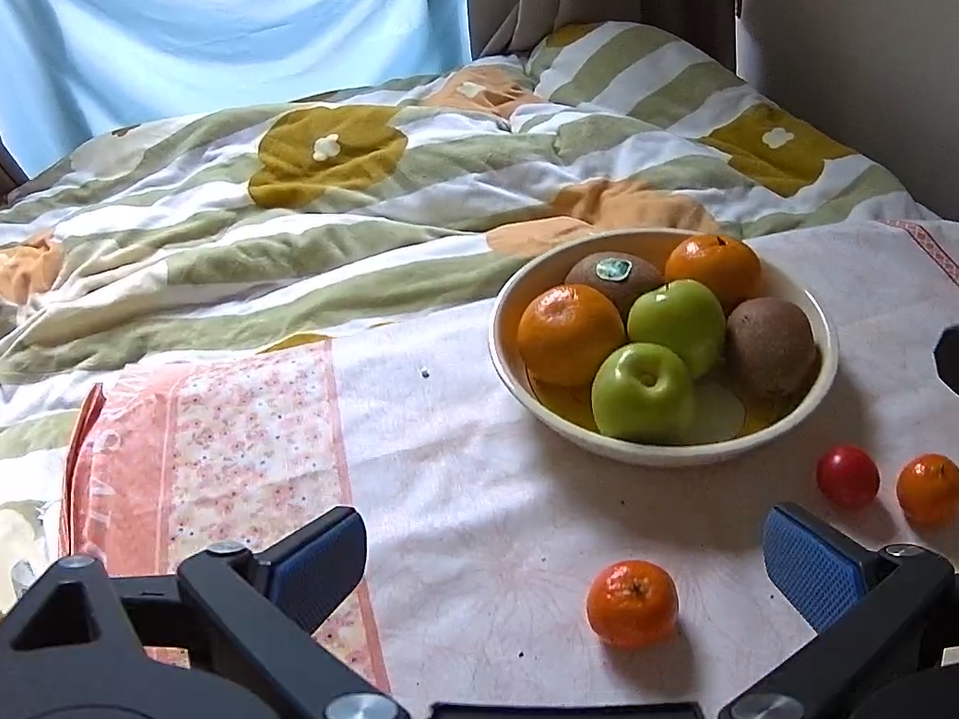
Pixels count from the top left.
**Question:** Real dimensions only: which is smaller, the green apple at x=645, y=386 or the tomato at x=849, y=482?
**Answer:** the tomato

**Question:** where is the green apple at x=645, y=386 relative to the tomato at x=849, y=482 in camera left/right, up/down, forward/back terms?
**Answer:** left by 103 mm, then up by 48 mm, then forward by 11 mm

